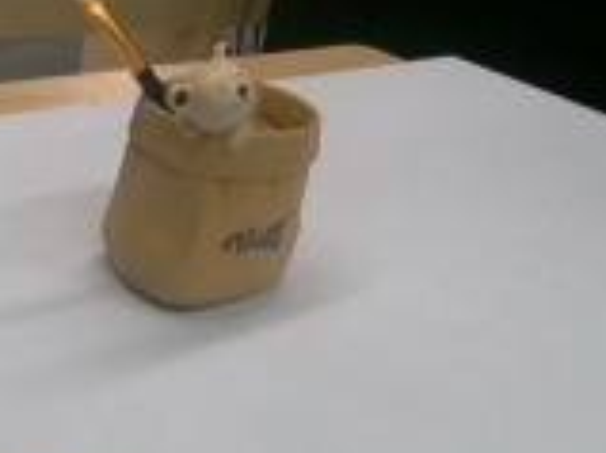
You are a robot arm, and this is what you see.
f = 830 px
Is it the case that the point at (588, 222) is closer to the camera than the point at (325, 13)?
yes
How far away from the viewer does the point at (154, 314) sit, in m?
0.328 m
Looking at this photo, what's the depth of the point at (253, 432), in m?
0.280 m
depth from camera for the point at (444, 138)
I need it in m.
0.591 m
